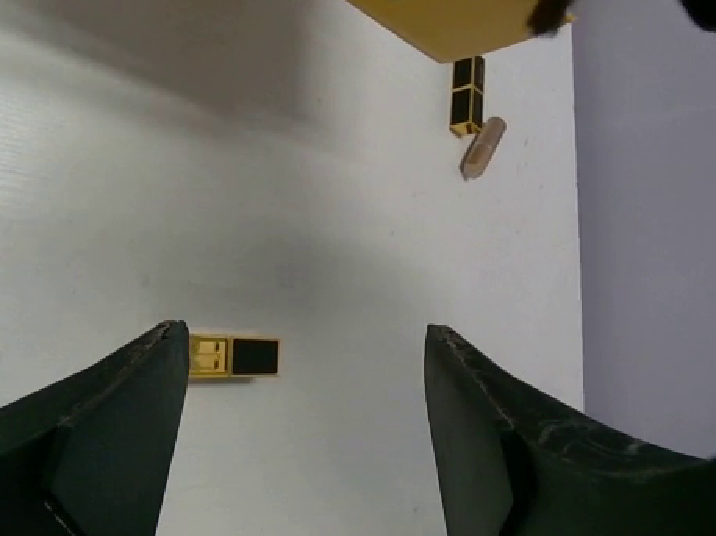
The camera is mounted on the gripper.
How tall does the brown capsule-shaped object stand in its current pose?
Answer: Its top is 0.019m up.
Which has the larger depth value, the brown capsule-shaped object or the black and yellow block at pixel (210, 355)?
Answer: That would be the brown capsule-shaped object.
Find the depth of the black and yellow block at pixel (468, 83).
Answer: The black and yellow block at pixel (468, 83) sits about 0.559m away.
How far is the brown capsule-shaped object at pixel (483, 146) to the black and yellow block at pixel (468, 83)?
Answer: Around 0.060m.
